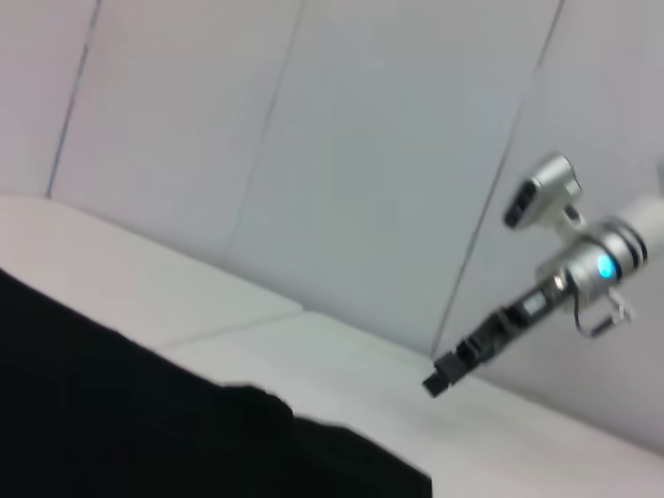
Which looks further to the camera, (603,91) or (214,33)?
(214,33)

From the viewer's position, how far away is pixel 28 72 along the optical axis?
1057mm

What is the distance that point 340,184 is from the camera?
100.5 cm

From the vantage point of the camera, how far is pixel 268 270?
105.7 cm

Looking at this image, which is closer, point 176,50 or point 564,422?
point 564,422

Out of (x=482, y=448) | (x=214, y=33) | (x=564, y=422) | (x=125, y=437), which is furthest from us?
(x=214, y=33)

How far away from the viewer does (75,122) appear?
115.4cm

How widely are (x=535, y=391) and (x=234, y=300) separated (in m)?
0.455

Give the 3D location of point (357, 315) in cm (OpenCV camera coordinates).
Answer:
(5.2, 10.0, 100.2)

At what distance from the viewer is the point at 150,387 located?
558 mm

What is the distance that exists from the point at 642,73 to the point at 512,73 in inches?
6.59

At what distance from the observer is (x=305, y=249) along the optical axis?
40.64 inches

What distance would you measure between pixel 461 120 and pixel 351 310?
336mm

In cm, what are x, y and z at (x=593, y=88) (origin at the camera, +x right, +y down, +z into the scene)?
(36.7, -22.5, 86.9)

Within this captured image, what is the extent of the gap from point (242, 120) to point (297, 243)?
0.227 meters

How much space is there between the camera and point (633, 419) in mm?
880

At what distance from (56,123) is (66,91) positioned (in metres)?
0.060

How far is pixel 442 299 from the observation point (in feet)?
3.132

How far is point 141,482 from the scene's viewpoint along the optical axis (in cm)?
42.4

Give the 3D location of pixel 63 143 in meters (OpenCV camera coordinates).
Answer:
(-0.477, -0.201, 1.166)

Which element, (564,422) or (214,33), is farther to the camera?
(214,33)

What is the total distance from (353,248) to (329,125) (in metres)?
0.201

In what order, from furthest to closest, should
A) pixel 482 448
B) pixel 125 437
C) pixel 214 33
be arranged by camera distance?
pixel 214 33
pixel 482 448
pixel 125 437
